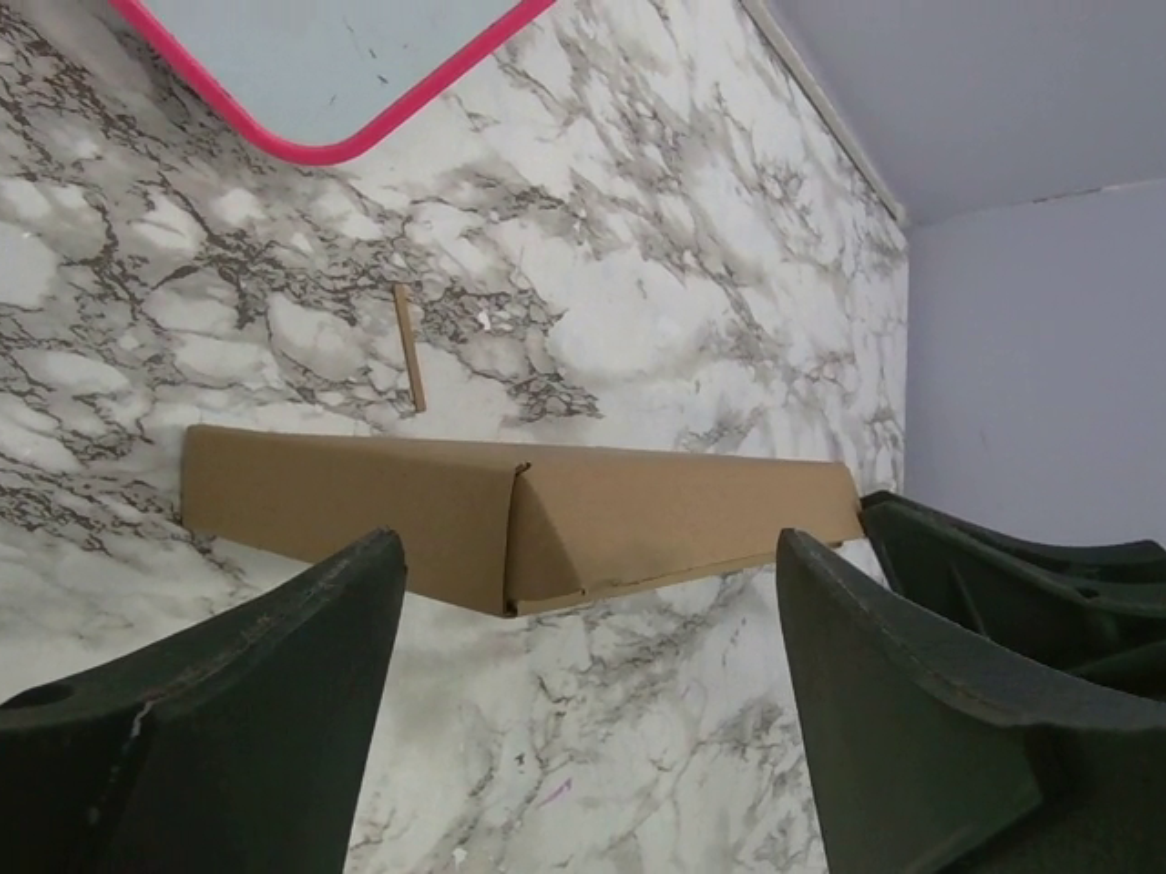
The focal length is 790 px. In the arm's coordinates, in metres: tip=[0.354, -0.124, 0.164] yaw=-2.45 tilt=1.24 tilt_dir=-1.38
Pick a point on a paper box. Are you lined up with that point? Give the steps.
Paper box: at (540, 527)
Spot straight below the gripper: (503, 544)
Offset right in the picture ≈ 0.004 m
Offset up in the picture ≈ 0.003 m
Picture right, in the arm's axes = (cos(yaw), sin(yaw)) = (cos(-2.45), sin(-2.45)) = (-0.770, -0.638)
Picture up, in the arm's axes = (-sin(yaw), cos(yaw)) = (0.638, -0.770)
Move = offset right × picture right + offset up × picture up = 0.004 × (-0.770, -0.638) + 0.003 × (0.638, -0.770) = (-0.001, -0.005) m
Goal = tip + move = (0.354, -0.124) + (-0.001, -0.005) = (0.353, -0.129) m
Distance to move = √((-0.001)² + (-0.005)²) = 0.005 m
Lined up (within 0.02 m)? 0.005 < 0.02, so yes
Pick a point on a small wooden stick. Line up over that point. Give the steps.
Small wooden stick: at (399, 290)
Spot straight below the gripper: (503, 544)
Offset right in the picture ≈ 0.075 m (measured in the arm's xy plane; from this camera angle, the point appears left of the landing spot)
Offset up in the picture ≈ 0.095 m
Picture right, in the arm's axes = (cos(yaw), sin(yaw)) = (cos(-2.45), sin(-2.45)) = (-0.770, -0.638)
Picture up, in the arm's axes = (-sin(yaw), cos(yaw)) = (0.638, -0.770)
Move = offset right × picture right + offset up × picture up = 0.075 × (-0.770, -0.638) + 0.095 × (0.638, -0.770) = (0.003, -0.121) m
Goal = tip + move = (0.354, -0.124) + (0.003, -0.121) = (0.357, -0.245) m
Distance to move = √(0.003² + (-0.121)²) = 0.121 m
Lined up before moving (within 0.02 m)? 0.121 ≥ 0.02, so no
